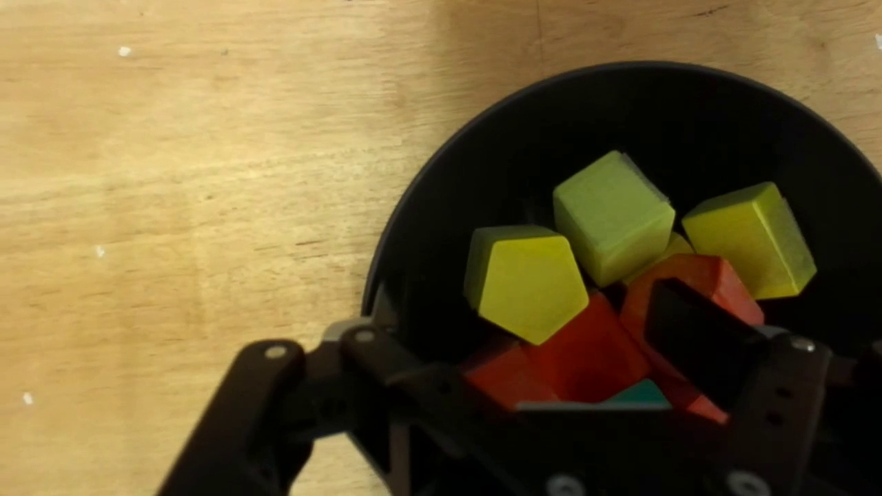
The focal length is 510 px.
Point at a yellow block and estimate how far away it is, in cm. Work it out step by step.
Pixel: (530, 285)
Endpoints: (520, 337), (535, 226)
Size in pixels = √((535 − 520)² + (337 − 226)²) = 112 px
Real size ≈ 3.9 cm
Distance = focal length × real size / size in pixels = 510 × 3.9 / 112 = 17.8 cm
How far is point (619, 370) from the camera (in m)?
0.17
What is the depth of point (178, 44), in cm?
22.1
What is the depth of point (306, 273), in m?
0.22
